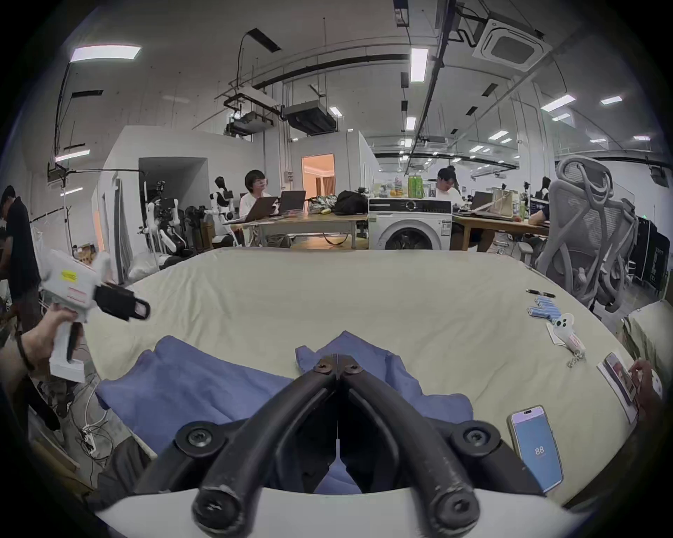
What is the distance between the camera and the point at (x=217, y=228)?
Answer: About 417 cm
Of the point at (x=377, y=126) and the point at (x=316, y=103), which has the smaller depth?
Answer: The point at (x=316, y=103)
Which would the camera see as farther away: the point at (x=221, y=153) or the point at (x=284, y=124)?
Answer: The point at (x=284, y=124)
